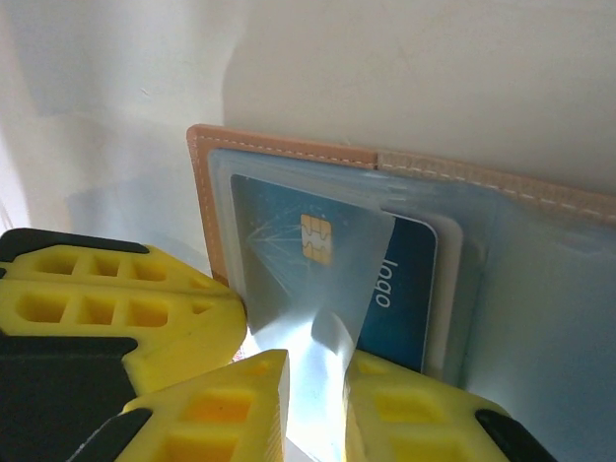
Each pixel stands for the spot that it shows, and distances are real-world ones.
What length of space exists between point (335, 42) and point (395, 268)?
0.155 feet

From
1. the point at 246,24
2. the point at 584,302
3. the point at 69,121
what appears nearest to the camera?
the point at 584,302

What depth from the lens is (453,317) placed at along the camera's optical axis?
0.076 metres

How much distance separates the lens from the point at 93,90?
0.149m

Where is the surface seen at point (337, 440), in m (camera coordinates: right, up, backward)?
(0.009, -0.062, -0.114)

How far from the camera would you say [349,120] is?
0.083 meters

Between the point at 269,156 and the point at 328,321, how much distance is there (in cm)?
4.3

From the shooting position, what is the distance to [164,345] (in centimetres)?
9.2

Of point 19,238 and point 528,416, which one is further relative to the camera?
point 19,238

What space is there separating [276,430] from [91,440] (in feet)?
0.096

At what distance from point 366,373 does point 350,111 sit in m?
0.054

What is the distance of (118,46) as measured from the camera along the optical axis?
0.416ft

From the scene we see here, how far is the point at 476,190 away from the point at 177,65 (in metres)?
0.090

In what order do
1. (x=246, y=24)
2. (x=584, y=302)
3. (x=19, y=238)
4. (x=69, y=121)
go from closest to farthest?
(x=584, y=302) → (x=246, y=24) → (x=19, y=238) → (x=69, y=121)

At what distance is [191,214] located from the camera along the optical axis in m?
0.137

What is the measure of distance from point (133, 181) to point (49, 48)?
0.067m

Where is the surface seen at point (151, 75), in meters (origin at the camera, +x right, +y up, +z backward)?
(-0.050, 0.049, -0.121)

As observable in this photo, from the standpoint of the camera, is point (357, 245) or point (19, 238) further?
point (19, 238)

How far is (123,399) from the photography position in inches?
3.55

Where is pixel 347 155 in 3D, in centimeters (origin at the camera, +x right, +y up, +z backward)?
(0.9, 1.6, -8.4)

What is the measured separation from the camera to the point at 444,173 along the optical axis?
0.074 metres

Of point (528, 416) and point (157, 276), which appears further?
point (157, 276)

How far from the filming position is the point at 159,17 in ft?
0.357
